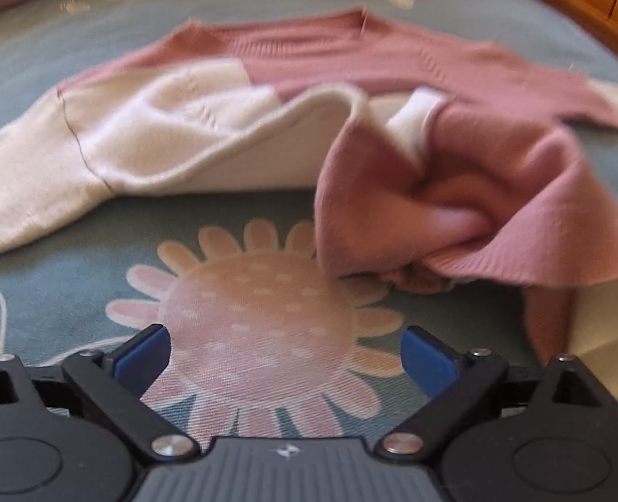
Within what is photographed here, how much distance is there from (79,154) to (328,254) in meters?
0.19

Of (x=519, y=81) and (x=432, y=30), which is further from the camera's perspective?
(x=432, y=30)

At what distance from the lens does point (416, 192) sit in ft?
0.70

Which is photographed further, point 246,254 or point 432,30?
point 432,30

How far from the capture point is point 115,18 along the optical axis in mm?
411

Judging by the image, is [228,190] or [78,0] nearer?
[228,190]

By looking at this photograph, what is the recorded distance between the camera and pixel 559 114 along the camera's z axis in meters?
0.33

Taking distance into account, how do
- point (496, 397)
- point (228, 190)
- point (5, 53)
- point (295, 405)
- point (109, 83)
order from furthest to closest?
1. point (5, 53)
2. point (109, 83)
3. point (228, 190)
4. point (295, 405)
5. point (496, 397)

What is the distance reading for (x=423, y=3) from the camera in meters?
0.52

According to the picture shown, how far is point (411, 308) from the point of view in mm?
209

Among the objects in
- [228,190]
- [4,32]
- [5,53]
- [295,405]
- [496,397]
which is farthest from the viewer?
[4,32]

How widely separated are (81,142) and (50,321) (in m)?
0.14

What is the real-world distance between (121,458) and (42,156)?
26.7 cm

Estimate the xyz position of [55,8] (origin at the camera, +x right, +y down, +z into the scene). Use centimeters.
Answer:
(-41.8, -40.4, 45.8)

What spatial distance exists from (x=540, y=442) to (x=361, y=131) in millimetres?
155

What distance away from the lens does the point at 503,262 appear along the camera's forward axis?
0.550 ft

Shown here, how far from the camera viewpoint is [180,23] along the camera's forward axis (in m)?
0.40

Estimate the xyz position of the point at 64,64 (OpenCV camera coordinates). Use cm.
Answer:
(-26.4, -20.3, 33.2)

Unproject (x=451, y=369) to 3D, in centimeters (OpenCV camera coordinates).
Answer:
(4.3, 3.6, 10.9)

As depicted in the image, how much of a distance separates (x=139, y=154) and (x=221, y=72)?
134mm

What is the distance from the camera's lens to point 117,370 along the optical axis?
96mm

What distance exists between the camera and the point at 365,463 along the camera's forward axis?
5.5 cm

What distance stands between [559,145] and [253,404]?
0.648ft
